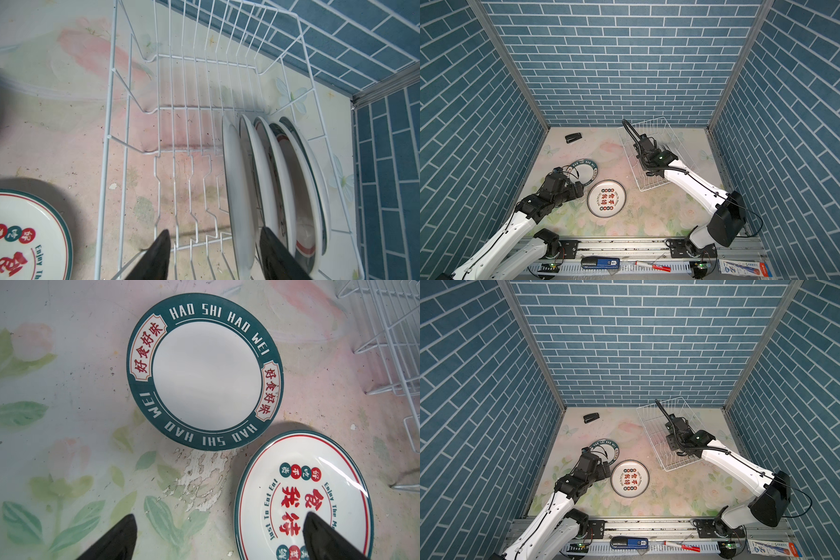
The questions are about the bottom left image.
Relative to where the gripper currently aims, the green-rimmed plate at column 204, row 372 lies 15 millimeters to the left and 44 millimeters up.
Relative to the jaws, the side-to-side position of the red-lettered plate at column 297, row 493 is 111 millimeters to the right.
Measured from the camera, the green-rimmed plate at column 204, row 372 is 214 millimeters away.
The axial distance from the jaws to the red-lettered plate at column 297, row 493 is 105 millimeters.
